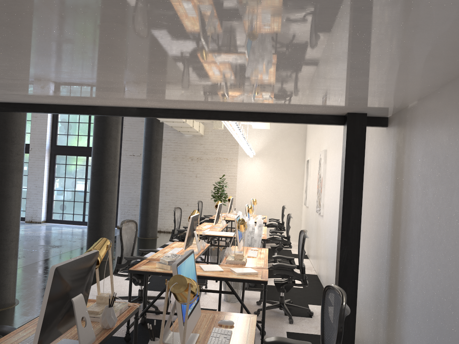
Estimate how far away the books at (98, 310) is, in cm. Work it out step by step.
Opposite edges: (87, 309), (128, 306)
True span: about 27.1 cm
Span in pixels = sqrt((128 - 87)^2 + (309 - 306)^2) = 41 px
Focal length: about 400 px
Distance from the camera = focal length * true span / span in pixels = 400 * 27.1 / 41 = 264.4 cm
